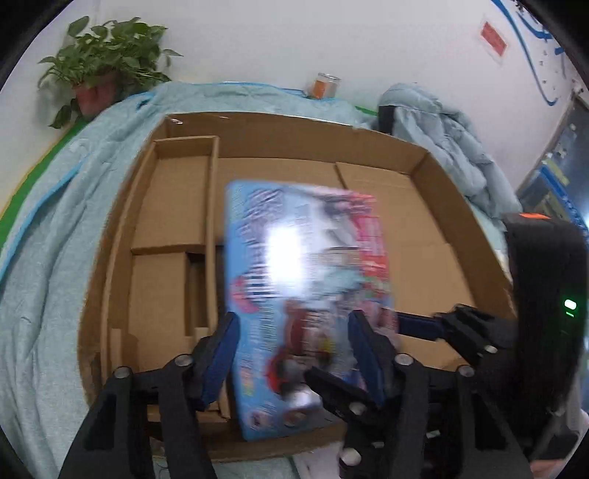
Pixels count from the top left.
For point <367, 159> versus point <450, 381>, the deeper object is point <367, 159>.
The real-world distance between the cardboard box near <435, 192> and point <412, 152> is approximately 0.083 m.
Point <108, 340> lies at a distance from point <450, 381> of about 0.183 m.
In terms of distance to the camera, between the cardboard box near <435, 192> and point <191, 172> the larger belongs to the cardboard box near <435, 192>.
The picture puts point <412, 152> at a depth of 0.338 m.
Of point <376, 186> and point <264, 207>, the one farther from the camera is point <376, 186>.
From the viewpoint of this photo, point <108, 340> is 0.099 m away.
